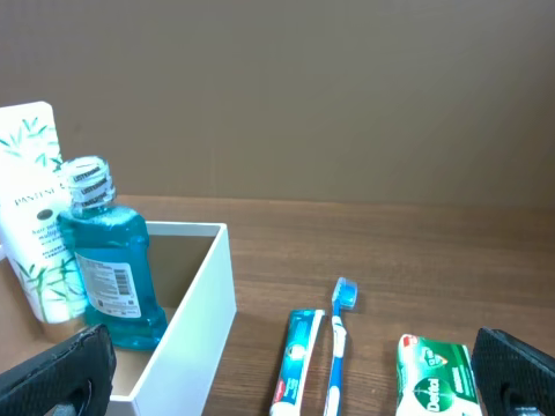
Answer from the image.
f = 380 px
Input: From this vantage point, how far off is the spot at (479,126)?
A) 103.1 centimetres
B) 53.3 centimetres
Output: B
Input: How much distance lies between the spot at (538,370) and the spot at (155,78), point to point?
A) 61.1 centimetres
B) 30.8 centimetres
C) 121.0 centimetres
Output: A
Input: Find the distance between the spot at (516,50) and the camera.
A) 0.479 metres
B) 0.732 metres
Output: A
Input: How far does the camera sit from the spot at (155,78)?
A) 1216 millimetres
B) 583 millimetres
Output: B
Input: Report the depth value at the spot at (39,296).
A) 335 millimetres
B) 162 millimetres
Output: A
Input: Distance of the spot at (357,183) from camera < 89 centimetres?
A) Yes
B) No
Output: A
